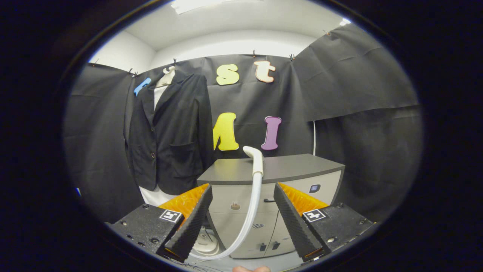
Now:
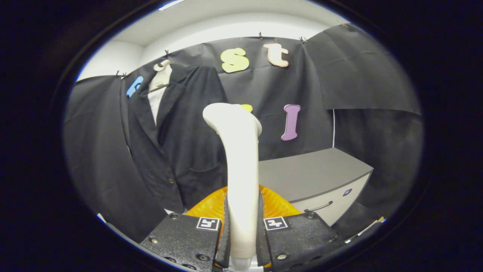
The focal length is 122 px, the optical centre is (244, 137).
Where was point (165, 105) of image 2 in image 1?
[165, 96]
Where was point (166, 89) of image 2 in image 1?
[168, 87]
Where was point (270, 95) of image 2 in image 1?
[253, 107]
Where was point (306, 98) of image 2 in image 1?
[288, 112]
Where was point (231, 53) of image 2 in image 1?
[225, 68]
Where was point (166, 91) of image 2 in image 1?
[167, 88]
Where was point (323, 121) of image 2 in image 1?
[304, 134]
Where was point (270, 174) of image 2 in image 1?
[236, 165]
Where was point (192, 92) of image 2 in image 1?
[185, 91]
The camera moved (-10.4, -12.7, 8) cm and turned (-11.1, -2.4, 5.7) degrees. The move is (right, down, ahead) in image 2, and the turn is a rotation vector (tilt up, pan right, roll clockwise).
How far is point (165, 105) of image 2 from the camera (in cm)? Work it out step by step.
Same point in image 1: (165, 96)
Lens distortion: too large to triangulate
Estimated depth ≈ 29.6 cm
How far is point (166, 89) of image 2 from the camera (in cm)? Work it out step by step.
Same point in image 1: (168, 87)
Lens distortion: too large to triangulate
Estimated depth ≈ 29.5 cm
